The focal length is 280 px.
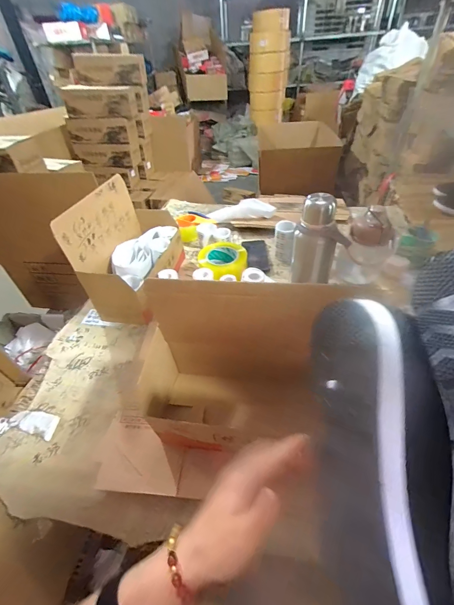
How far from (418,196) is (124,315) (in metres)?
1.145

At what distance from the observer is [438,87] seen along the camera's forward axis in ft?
4.936

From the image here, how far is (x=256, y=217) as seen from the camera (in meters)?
1.004

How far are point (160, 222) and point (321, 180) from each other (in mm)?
1762

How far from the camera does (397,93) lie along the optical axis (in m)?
1.843

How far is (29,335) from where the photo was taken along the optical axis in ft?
3.532

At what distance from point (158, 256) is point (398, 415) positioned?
2.201 feet

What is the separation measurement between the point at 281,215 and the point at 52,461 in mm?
932

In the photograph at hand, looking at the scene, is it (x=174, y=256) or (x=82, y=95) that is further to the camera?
(x=82, y=95)

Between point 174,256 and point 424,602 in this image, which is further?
point 174,256

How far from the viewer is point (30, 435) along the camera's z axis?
50.3 cm

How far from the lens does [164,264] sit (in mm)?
752

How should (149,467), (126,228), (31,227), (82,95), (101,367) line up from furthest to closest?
1. (82,95)
2. (31,227)
3. (126,228)
4. (101,367)
5. (149,467)

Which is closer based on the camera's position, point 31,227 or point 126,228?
point 126,228

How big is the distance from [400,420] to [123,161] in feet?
5.511

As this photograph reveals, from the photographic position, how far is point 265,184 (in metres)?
2.247

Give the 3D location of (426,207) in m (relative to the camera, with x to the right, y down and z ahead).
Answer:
(0.720, -0.341, 1.009)

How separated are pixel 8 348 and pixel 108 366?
0.733 metres

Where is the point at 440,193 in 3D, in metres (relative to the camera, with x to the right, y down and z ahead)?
(0.794, -0.407, 1.044)

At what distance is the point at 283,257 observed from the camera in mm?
841

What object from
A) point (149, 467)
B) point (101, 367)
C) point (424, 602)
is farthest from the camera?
point (101, 367)

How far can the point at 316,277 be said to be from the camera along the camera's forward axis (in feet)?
2.247

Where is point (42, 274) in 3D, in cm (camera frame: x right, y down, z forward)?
(-79.7, -11.9, 120.8)
